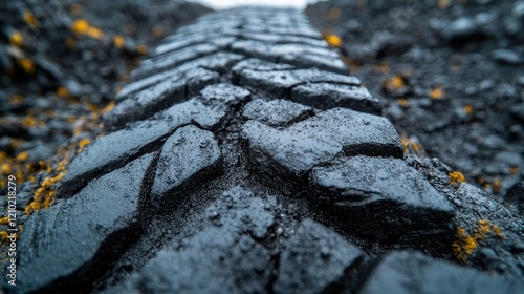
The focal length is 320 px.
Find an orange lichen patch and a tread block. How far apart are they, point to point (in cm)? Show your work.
Orange lichen patch: at (44, 194), depth ≈ 28.5 cm
Tread block: at (320, 140), depth ≈ 27.0 cm
Difference in the image plane ≈ 24.8 cm
Depth difference = 28.5 - 27.0 = 1.5 cm
Total distance = √(difference in the image plane² + depth difference²) = √(24.8² + 1.5²) = 24.8 cm
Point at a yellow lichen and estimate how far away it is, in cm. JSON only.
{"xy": [463, 245], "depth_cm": 22.0}
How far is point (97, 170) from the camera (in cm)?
27.7
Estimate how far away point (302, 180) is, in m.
0.246
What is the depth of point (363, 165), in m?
0.250
